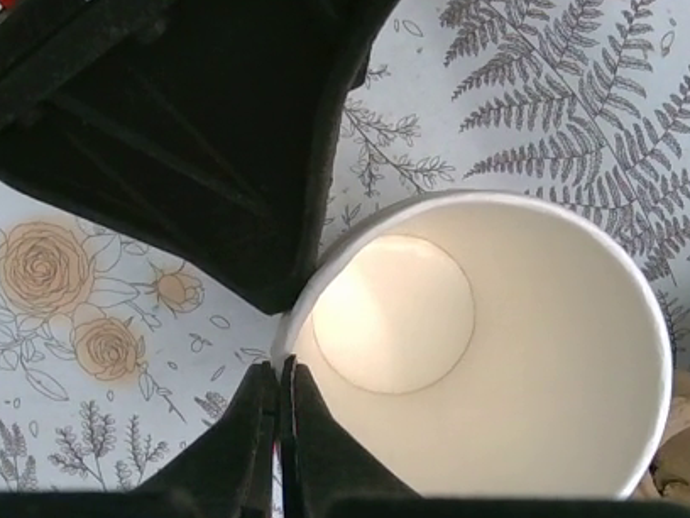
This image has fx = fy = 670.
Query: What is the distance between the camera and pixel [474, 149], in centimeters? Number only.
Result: 26.9
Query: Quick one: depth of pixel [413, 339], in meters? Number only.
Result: 0.207
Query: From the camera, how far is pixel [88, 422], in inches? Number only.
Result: 10.7
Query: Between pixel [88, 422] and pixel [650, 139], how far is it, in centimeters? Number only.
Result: 25.6
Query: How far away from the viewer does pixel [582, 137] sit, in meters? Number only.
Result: 0.272
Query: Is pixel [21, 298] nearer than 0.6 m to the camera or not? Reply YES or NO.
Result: YES
